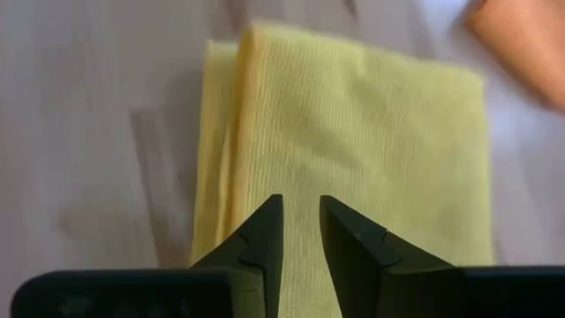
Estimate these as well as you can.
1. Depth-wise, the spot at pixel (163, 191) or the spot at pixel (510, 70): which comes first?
the spot at pixel (163, 191)
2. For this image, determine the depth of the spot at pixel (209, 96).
about 133 mm
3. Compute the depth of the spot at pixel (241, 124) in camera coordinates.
about 129 mm
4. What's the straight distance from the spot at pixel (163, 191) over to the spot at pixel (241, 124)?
about 48 mm
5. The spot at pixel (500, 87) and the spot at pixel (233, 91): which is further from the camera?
the spot at pixel (500, 87)
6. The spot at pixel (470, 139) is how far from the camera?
about 161 mm
